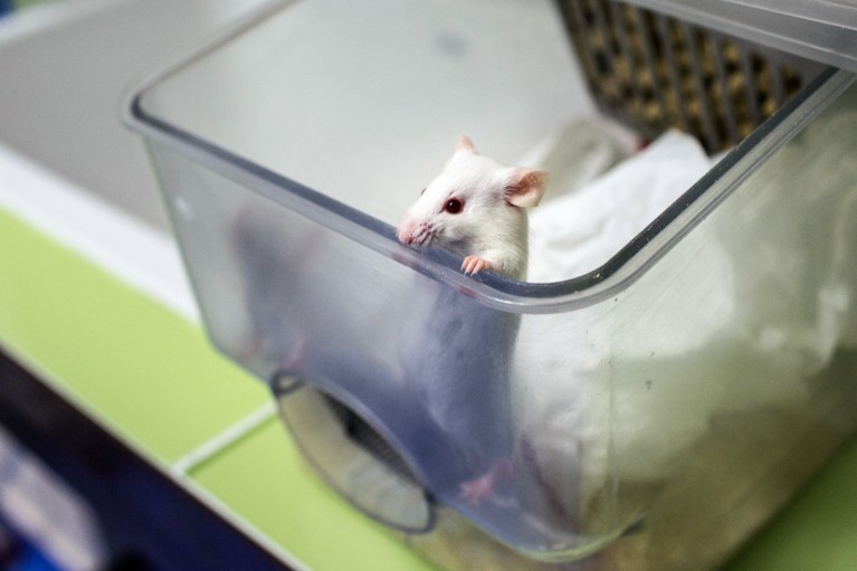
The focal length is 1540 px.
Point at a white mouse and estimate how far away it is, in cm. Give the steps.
Pixel: (477, 212)
Endpoints: (405, 213), (537, 203)
Span in pixels = sqrt((537 - 405)**2 + (213 - 203)**2) = 132 px
True span ~ 2.7 cm
Distance from the camera = focal length * true span / span in pixels = 1540 * 2.7 / 132 = 31.5 cm
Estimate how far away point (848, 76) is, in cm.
32.1
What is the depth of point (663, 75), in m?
0.46
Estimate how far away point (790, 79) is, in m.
0.41
